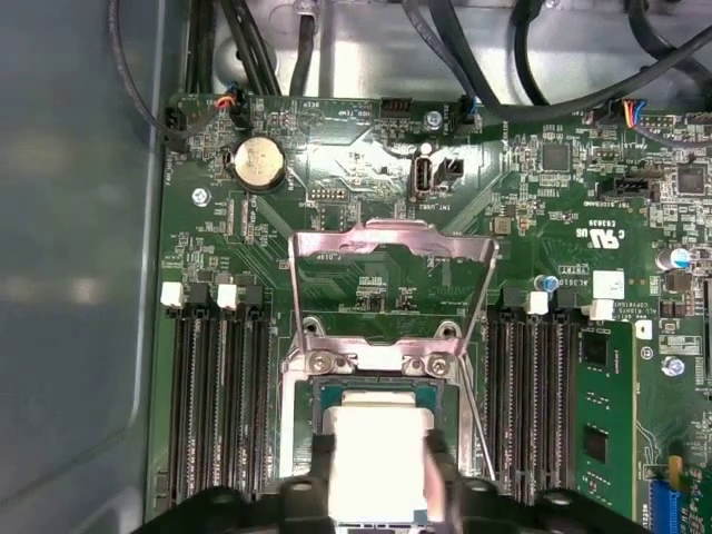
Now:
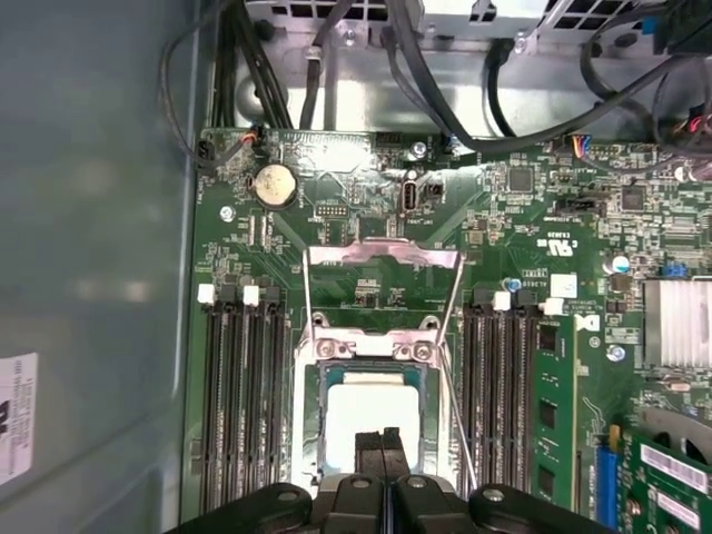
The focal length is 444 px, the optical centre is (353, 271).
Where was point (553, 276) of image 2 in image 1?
[596, 273]
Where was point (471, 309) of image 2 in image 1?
[498, 313]
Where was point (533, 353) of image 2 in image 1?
[573, 367]
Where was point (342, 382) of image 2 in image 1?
[340, 402]
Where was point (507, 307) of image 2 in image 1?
[544, 311]
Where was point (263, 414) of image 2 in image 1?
[243, 441]
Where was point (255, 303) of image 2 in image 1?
[232, 305]
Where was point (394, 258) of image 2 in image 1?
[406, 248]
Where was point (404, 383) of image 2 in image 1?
[416, 403]
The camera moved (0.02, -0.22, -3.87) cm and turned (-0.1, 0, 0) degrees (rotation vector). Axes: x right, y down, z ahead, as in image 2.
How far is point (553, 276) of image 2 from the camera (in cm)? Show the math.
Match in image 1: (596, 273)
Lens distortion: small
Corrected for the turn = (596, 273) rotated by (0.1, 0, 0) degrees = (596, 272)
Disparity in x = 596 - 553 = 43 px
Pixels from centre = 596 - 353 = 243 px
Depth = (focal length * move right - pixels from centre * move ahead) / disparity = (444 * 0.02 - 243 * (-3.87)) / 43 = (8.88 - (-940.41)) / 43 = 949.29 / 43 = 22.1 cm
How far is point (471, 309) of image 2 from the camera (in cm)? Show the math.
Match in image 1: (498, 313)
Lens distortion: small
Corrected for the turn = (498, 313) rotated by (0.1, 0, 0) degrees = (498, 312)
Disparity in x = 498 - 471 = 27 px
Pixels from centre = 498 - 353 = 145 px
Depth = (focal length * move right - pixels from centre * move ahead) / disparity = (444 * 0.02 - 145 * (-3.87)) / 27 = (8.88 - (-561.15)) / 27 = 570.03 / 27 = 21.1 cm
